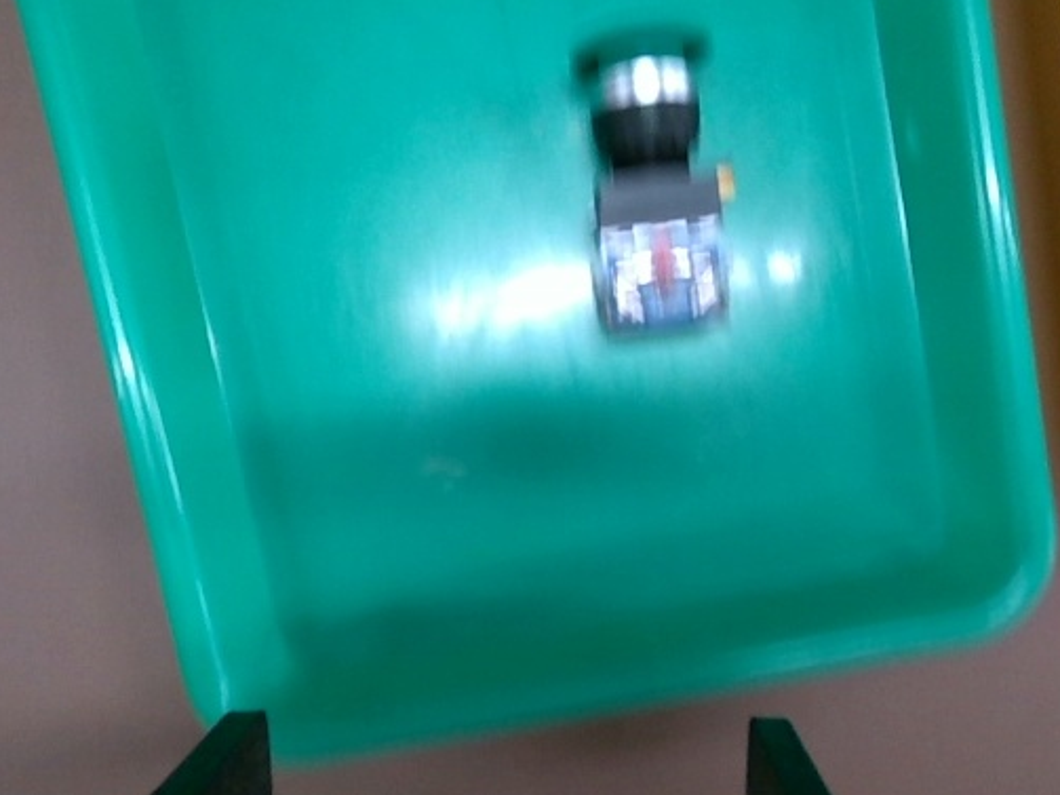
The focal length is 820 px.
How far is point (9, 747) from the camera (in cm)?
26.2
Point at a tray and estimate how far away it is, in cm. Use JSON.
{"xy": [449, 511], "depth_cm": 25.3}
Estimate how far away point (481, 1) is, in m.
0.238
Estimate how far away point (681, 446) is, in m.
0.251
